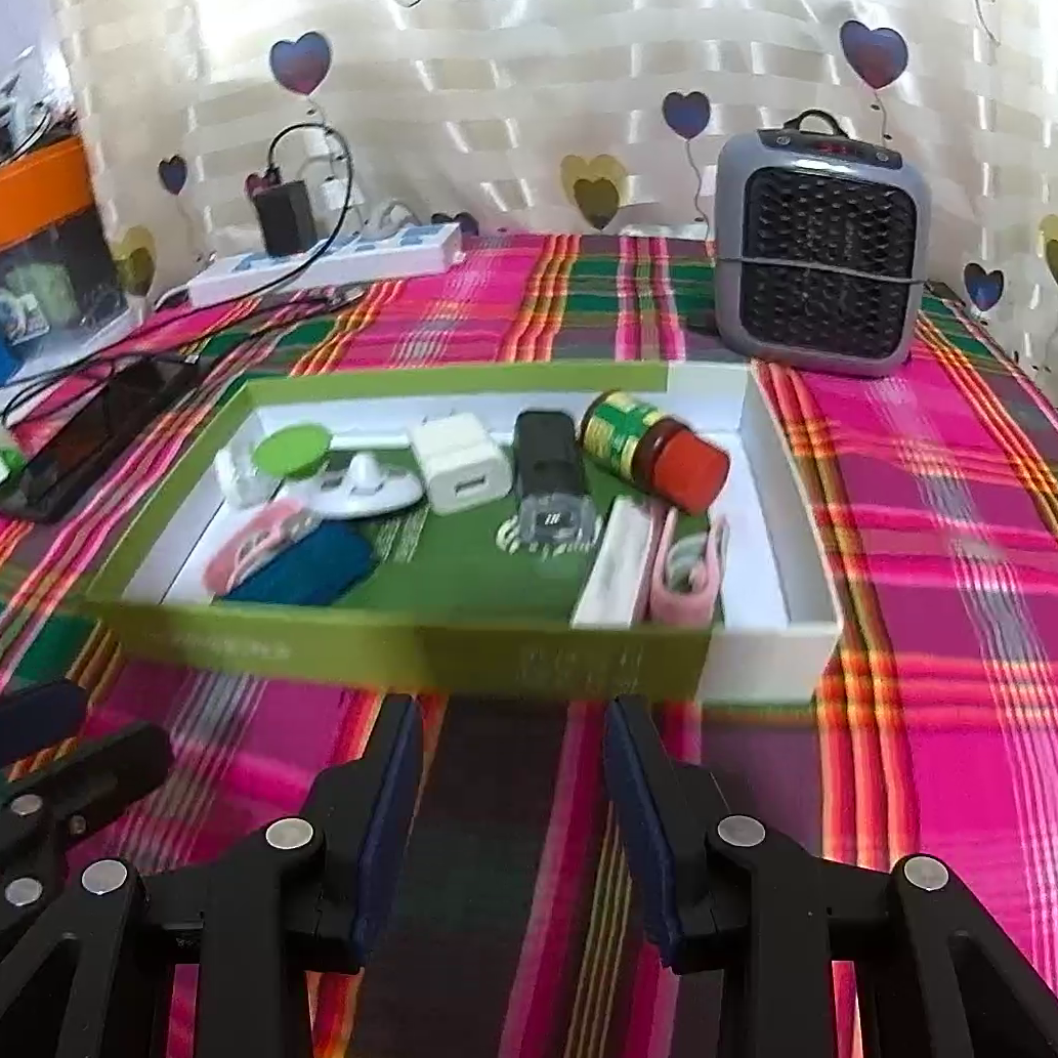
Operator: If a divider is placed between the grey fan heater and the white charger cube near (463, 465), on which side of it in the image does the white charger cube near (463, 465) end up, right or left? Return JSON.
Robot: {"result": "left"}
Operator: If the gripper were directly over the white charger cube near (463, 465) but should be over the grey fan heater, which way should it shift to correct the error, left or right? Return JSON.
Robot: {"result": "right"}
